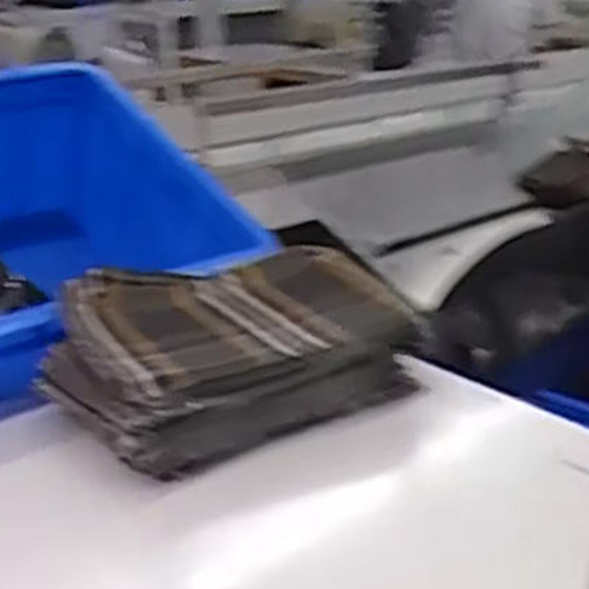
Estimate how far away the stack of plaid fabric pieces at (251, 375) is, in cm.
75.4
